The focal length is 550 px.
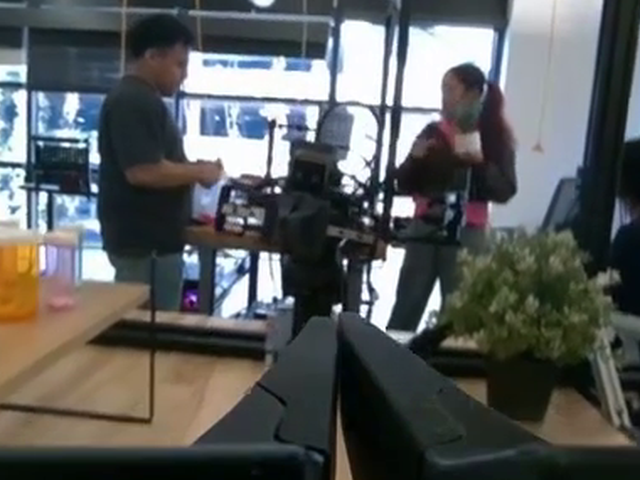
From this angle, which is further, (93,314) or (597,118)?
(597,118)

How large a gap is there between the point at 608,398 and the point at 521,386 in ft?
0.433

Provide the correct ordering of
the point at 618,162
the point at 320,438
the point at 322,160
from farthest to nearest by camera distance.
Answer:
1. the point at 618,162
2. the point at 322,160
3. the point at 320,438

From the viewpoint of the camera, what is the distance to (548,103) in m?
4.341

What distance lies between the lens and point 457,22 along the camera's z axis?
14.182 feet

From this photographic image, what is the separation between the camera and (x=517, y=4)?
430.5 cm

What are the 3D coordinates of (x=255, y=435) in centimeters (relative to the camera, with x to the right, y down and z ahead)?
(-0.7, 2.2, 6.0)

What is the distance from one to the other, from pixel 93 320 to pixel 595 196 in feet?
2.078

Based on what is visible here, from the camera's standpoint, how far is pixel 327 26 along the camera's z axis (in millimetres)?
4254

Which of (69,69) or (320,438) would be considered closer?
(320,438)

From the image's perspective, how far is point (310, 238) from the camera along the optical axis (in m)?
0.576

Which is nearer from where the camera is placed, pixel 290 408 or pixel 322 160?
pixel 290 408

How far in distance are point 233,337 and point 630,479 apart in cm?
80.4

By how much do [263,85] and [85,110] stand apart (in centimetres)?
145.4

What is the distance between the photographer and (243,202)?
62.6cm

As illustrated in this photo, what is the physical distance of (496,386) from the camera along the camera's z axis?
64.5 centimetres

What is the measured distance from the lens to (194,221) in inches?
75.23

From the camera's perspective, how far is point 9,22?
4179mm

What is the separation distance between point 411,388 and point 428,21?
4.657 metres

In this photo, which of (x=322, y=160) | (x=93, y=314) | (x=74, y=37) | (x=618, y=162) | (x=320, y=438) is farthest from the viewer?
(x=74, y=37)

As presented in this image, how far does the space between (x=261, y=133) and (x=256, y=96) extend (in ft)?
0.979

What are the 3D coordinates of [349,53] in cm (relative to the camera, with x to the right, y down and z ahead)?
(21.7, -142.4, 418.5)

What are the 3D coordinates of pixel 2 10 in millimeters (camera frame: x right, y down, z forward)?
(-2534, -1829, 4166)
